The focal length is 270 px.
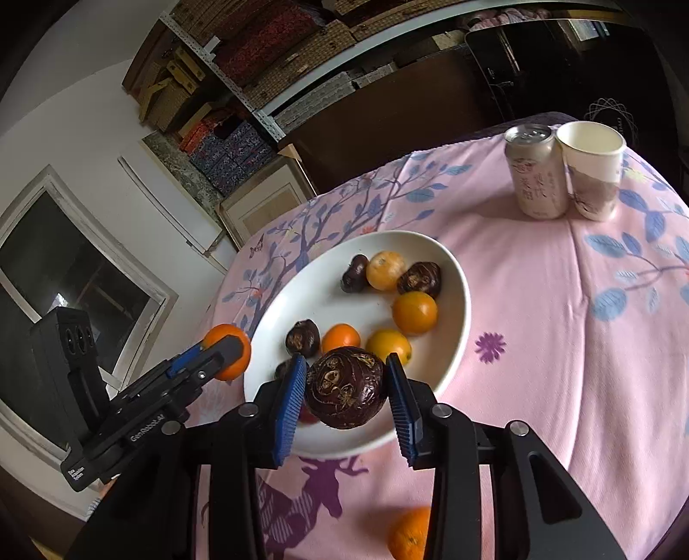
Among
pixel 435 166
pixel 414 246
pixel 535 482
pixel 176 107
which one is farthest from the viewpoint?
pixel 176 107

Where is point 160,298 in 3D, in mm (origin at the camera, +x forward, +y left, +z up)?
(1196, 1015, -27)

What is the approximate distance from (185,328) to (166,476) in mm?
1411

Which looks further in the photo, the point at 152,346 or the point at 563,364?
the point at 152,346

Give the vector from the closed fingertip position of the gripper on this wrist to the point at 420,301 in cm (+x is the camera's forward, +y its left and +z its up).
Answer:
(7.8, -5.8, 3.0)

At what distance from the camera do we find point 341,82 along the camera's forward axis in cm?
83.0

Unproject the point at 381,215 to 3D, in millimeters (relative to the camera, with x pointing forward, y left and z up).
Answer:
(385, -52, 118)

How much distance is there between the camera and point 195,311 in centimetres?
127.3

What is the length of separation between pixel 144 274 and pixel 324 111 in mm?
1192

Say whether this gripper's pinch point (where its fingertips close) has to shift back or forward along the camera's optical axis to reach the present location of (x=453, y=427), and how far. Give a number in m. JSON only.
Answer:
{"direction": "back", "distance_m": 0.061}

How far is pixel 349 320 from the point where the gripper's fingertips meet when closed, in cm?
16.1

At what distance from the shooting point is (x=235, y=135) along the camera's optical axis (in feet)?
3.690

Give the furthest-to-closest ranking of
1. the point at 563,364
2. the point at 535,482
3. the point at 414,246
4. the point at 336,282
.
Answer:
1. the point at 336,282
2. the point at 414,246
3. the point at 563,364
4. the point at 535,482

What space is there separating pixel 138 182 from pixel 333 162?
3.517 ft

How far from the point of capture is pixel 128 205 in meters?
0.975

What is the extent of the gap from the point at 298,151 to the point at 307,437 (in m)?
1.164

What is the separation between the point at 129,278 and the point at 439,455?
1.528 metres

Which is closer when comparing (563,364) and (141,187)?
(563,364)

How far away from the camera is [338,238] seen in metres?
0.428

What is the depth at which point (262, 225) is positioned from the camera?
4.404 feet

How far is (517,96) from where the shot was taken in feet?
1.857

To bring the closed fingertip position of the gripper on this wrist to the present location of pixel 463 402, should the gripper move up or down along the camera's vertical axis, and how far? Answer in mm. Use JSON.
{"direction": "down", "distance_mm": 44}

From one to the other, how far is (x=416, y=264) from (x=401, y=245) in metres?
0.050

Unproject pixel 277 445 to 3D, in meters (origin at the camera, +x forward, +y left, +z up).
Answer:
(0.068, 0.020, -0.045)

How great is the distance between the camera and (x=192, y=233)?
130.4cm

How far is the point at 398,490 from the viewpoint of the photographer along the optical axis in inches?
6.08

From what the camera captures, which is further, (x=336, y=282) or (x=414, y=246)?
(x=336, y=282)
